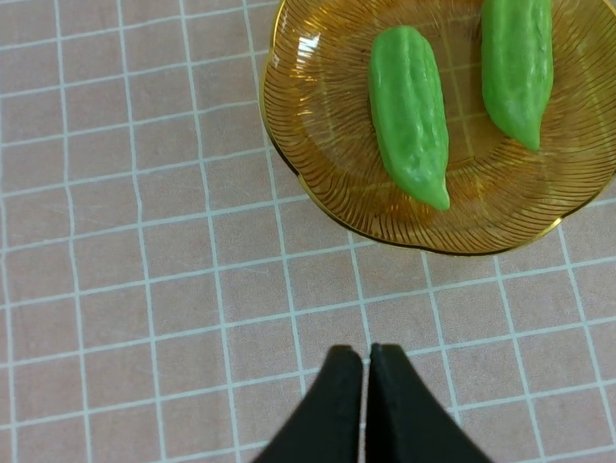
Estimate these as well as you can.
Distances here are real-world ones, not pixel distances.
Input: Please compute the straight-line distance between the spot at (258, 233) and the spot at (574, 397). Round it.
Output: I'd say 24cm.
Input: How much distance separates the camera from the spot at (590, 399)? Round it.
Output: 37cm.
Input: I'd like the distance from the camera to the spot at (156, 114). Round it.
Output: Its depth is about 45cm.
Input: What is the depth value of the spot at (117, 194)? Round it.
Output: Looks like 43cm.
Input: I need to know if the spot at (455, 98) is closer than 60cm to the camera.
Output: Yep
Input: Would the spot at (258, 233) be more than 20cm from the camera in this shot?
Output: Yep
